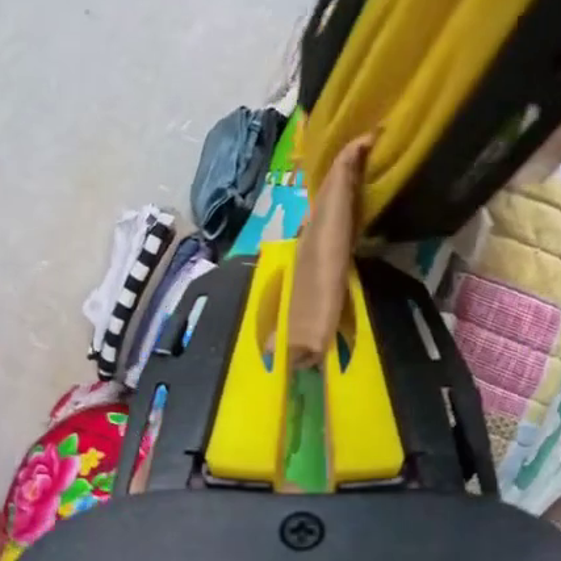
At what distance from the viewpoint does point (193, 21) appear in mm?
1091

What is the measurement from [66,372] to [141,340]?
574 mm

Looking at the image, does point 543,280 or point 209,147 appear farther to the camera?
point 209,147

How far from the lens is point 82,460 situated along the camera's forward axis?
0.896 m

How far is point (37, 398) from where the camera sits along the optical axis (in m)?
1.262

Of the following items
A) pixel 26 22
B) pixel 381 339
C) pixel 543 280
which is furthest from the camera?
pixel 26 22

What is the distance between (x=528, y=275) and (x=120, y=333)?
0.928m

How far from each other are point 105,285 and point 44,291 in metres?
0.283

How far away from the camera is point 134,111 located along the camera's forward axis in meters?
1.125

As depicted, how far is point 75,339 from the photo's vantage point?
1259mm

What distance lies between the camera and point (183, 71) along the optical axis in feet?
3.719

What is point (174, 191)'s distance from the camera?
1.237 meters

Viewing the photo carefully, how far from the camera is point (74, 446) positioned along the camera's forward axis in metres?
0.951

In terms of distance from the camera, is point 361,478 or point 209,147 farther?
point 209,147

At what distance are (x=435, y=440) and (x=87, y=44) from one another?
143.3 cm

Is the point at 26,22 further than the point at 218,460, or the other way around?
the point at 26,22

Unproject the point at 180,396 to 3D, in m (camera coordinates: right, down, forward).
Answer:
(-0.022, 0.025, 0.077)

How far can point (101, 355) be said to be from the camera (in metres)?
0.908

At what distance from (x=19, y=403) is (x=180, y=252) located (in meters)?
1.015

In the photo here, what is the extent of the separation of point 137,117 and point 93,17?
16.01 inches

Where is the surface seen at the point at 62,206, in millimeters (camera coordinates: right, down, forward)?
(-751, -233, 1137)

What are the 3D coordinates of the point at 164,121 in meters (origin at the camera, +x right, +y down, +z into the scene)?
(-0.405, -0.533, 1.164)

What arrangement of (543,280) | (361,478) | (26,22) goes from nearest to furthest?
1. (361,478)
2. (543,280)
3. (26,22)
